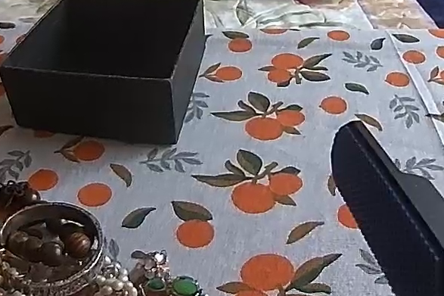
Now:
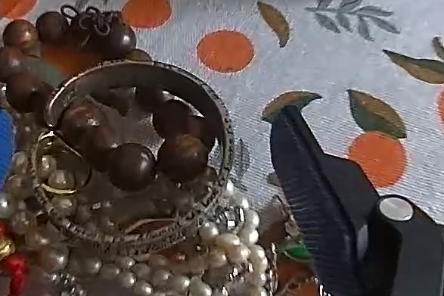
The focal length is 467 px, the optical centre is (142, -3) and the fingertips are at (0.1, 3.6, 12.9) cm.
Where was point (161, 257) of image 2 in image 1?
out of view
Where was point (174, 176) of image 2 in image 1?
[76, 257]
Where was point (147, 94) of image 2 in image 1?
[53, 224]
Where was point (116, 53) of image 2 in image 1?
[30, 203]
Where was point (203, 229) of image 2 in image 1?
[97, 279]
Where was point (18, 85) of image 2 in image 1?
out of view
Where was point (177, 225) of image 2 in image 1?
[79, 273]
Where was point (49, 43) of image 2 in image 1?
out of view
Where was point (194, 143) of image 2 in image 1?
[83, 237]
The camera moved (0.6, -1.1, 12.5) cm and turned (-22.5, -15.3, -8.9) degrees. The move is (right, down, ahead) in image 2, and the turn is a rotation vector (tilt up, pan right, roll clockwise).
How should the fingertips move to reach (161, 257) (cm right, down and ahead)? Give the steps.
Same point in image 1: out of view, so can't triangulate
Estimated depth ≈ 11.3 cm
Right of the camera ≈ 0.5 cm
Down from the camera ≈ 7.1 cm
From the fingertips = (right, down, depth) - fingertips = (0.5, 7.1, 11.3) - (0.1, 3.6, 12.9) = (0.4, 3.5, -1.6) cm
If I closed now, would that point be between the fingertips? no
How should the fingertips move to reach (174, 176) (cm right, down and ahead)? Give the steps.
Same point in image 1: (76, 257)
Lens distortion: too large to triangulate
Estimated depth ≈ 12.1 cm
Right of the camera ≈ 0.9 cm
Down from the camera ≈ 4.9 cm
From the fingertips = (right, down, depth) - fingertips = (0.9, 4.9, 12.1) - (0.1, 3.6, 12.9) = (0.8, 1.3, -0.8) cm
If I closed now, would that point be between the fingertips? maybe
